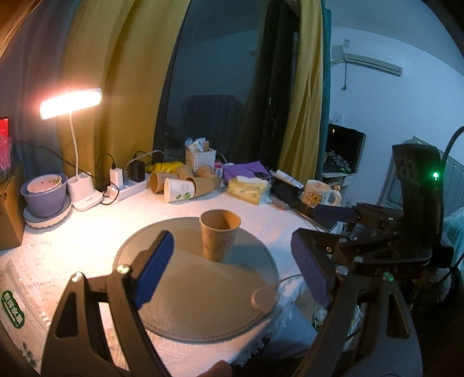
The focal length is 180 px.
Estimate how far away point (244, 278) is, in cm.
28.8
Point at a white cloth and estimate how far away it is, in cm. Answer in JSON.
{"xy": [84, 238], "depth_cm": 28.1}
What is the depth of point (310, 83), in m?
1.021
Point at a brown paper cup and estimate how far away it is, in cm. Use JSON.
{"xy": [157, 177], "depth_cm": 54.9}
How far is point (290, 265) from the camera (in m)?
0.333
